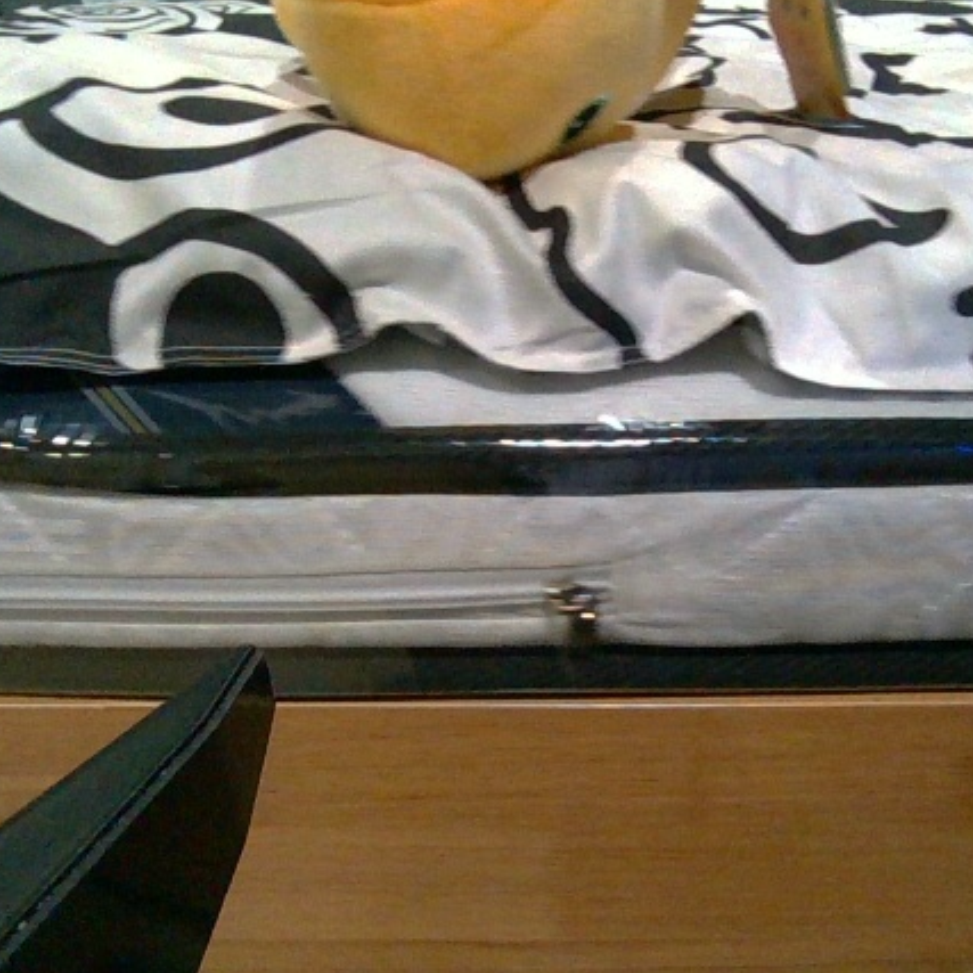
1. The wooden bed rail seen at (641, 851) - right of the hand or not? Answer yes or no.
yes
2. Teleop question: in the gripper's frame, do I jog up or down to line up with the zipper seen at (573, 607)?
down
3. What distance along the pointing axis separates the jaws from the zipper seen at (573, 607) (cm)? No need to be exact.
12 cm
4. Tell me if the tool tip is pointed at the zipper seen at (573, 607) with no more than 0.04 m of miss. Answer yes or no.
no
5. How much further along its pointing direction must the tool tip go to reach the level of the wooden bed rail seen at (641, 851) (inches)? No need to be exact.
4 in
